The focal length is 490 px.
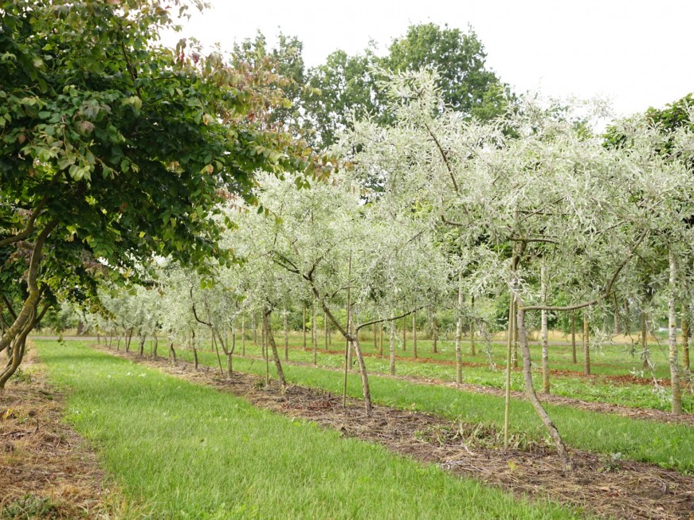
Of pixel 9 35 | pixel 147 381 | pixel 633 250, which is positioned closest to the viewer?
pixel 9 35

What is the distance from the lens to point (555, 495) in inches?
239

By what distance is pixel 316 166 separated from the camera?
6.07 meters

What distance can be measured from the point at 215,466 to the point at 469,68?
42769 millimetres

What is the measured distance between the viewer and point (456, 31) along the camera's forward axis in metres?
41.9

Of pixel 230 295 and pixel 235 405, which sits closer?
pixel 235 405

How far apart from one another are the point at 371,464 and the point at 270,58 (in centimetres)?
575

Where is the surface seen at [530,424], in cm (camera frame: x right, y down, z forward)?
(379, 339, 1003)

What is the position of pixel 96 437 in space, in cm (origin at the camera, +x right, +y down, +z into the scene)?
(-430, 306, 850)

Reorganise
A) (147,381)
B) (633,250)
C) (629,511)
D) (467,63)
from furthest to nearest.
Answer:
(467,63) → (147,381) → (633,250) → (629,511)

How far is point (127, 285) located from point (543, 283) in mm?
7291

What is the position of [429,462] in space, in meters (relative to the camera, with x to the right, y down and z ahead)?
(1.27, 3.12, 7.50)

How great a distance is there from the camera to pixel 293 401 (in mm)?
13275

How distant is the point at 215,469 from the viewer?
21.5 ft

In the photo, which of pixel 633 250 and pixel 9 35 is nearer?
pixel 9 35

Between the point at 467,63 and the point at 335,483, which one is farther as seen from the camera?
the point at 467,63

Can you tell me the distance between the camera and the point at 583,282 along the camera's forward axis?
7.94 meters

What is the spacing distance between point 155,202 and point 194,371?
1821cm

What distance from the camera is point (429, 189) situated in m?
7.94

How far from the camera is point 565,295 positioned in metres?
8.79

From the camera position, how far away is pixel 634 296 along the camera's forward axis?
7429 millimetres

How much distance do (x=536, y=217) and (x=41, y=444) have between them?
8573 mm

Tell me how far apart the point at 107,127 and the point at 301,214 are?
7.26m
